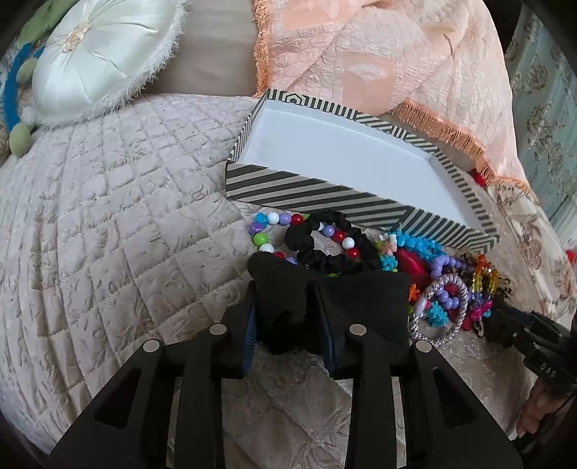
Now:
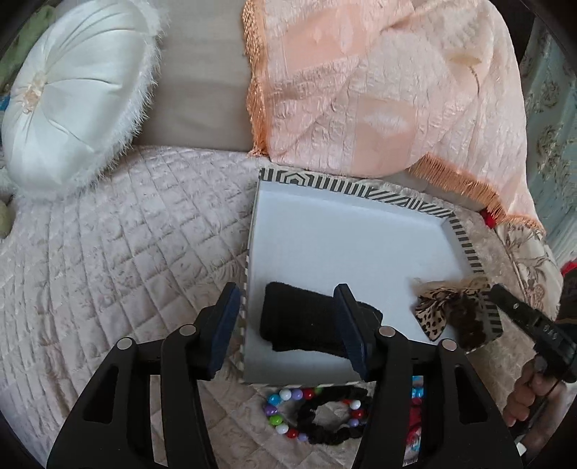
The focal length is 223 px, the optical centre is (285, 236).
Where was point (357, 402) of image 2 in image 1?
[350, 240]
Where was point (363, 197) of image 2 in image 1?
[351, 119]
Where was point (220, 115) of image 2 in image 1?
[230, 67]
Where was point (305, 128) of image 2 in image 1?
[300, 73]
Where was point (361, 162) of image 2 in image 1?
[348, 102]
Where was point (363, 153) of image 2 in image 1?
[349, 95]
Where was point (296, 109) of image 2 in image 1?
[293, 60]
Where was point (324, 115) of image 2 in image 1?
[315, 65]
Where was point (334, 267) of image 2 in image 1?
[322, 150]
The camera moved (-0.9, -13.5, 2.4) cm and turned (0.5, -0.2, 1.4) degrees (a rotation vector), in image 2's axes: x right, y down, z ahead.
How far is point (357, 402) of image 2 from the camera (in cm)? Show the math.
Same point in image 1: (350, 240)
Lens distortion: too large to triangulate
Estimated depth ≈ 13.9 cm
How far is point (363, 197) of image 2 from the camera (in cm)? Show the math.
Same point in image 1: (351, 119)
Lens distortion: too large to triangulate
Estimated depth ≈ 29.0 cm
